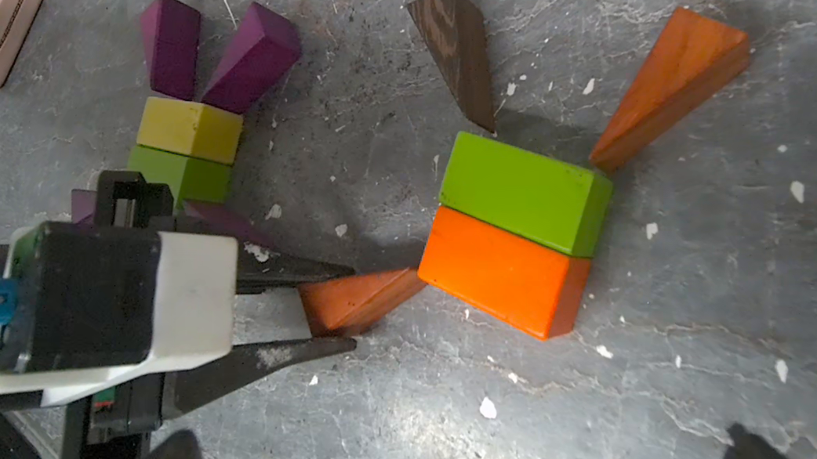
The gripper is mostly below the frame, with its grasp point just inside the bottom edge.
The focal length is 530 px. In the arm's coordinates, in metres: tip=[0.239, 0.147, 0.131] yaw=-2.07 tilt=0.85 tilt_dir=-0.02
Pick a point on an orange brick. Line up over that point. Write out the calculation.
Orange brick: at (502, 273)
Where the gripper would land: (624, 379)
Gap right in the image ≈ -0.036 m
Gap up in the image ≈ 0.035 m
Image right, in the arm's axes = (cos(yaw), sin(yaw)) = (cos(-2.07), sin(-2.07)) = (-0.479, -0.878)
Image up, in the arm's axes = (-sin(yaw), cos(yaw)) = (0.878, -0.479)
Move = gap right · image right + gap up · image up = -0.036 · (-0.479, -0.878) + 0.035 · (0.878, -0.479) = (0.048, 0.015) m
Goal = tip + move = (0.239, 0.147) + (0.048, 0.015) = (0.287, 0.162) m
Distance to move = √(0.048² + 0.015²) = 0.050 m
Lined up before the move (within 0.02 m)? 0.050 ≥ 0.02, so no
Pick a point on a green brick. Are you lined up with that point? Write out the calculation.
Green brick: at (544, 198)
Where the gripper would land: (624, 379)
Gap right in the image ≈ -0.018 m
Gap up in the image ≈ 0.061 m
Image right, in the arm's axes = (cos(yaw), sin(yaw)) = (cos(-2.07), sin(-2.07)) = (-0.479, -0.878)
Image up, in the arm's axes = (-sin(yaw), cos(yaw)) = (0.878, -0.479)
Move = gap right · image right + gap up · image up = -0.018 · (-0.479, -0.878) + 0.061 · (0.878, -0.479) = (0.062, -0.013) m
Goal = tip + move = (0.239, 0.147) + (0.062, -0.013) = (0.301, 0.134) m
Distance to move = √(0.062² + (-0.013)²) = 0.063 m
Lined up (within 0.02 m)? 0.063 ≥ 0.02, so no
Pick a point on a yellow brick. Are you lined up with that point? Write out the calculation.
Yellow brick: at (194, 129)
Where the gripper would land: (624, 379)
Gap right in the image ≈ -0.229 m
Gap up in the image ≈ 0.114 m
Image right, in the arm's axes = (cos(yaw), sin(yaw)) = (cos(-2.07), sin(-2.07)) = (-0.479, -0.878)
Image up, in the arm's axes = (-sin(yaw), cos(yaw)) = (0.878, -0.479)
Move = gap right · image right + gap up · image up = -0.229 · (-0.479, -0.878) + 0.114 · (0.878, -0.479) = (0.210, 0.146) m
Goal = tip + move = (0.239, 0.147) + (0.210, 0.146) = (0.449, 0.293) m
Distance to move = √(0.210² + 0.146²) = 0.256 m
Lined up (within 0.02 m)? 0.256 ≥ 0.02, so no
